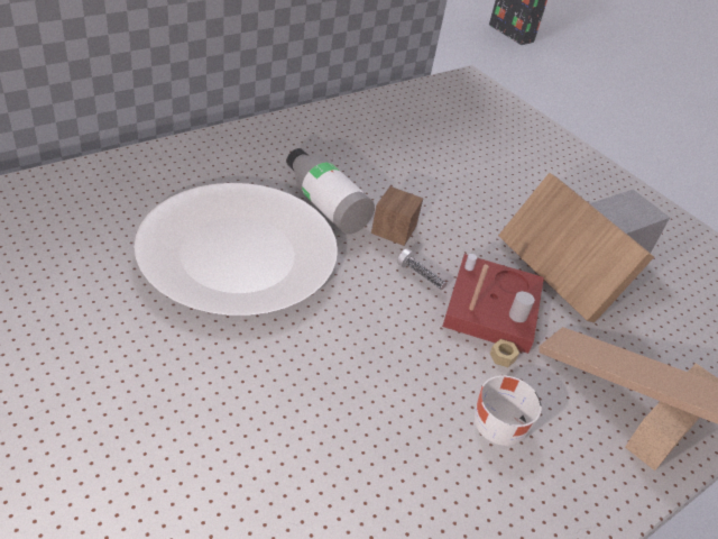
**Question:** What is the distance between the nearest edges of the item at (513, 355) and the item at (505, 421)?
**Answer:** 5 cm

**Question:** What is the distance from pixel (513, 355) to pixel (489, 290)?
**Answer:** 9 cm

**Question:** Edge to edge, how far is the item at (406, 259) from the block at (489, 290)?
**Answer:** 1 cm

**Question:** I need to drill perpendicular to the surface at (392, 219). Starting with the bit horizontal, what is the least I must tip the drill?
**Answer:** 0°

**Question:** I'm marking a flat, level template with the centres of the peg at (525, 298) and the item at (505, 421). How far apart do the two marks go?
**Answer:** 14 cm

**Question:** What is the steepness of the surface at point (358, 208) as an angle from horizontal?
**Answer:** 89°

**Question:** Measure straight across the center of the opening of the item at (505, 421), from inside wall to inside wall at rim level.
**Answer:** 6 cm

